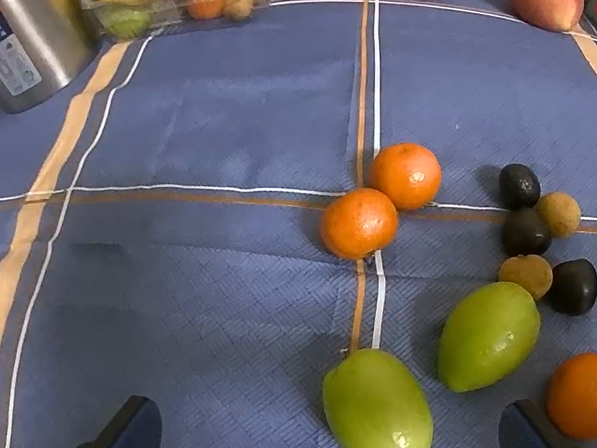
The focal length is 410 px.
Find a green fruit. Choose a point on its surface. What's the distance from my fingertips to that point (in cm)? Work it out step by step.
Where the fingertips would meet: at (325, 385), depth ≈ 13.1 cm
Green fruit: at (376, 410), depth ≈ 14.2 cm
Ahead = object depth − fingertip depth = 14.2 − 13.1 = 1.1 cm
Right of the fingertips ≈ 1.9 cm
Down from the fingertips ≈ 1.3 cm
Total distance = √(ahead² + right² + down²) = √(1.1² + 1.9² + 1.3²) = 2.6 cm
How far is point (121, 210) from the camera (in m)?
0.222
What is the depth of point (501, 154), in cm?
22.6
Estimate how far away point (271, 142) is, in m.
0.236
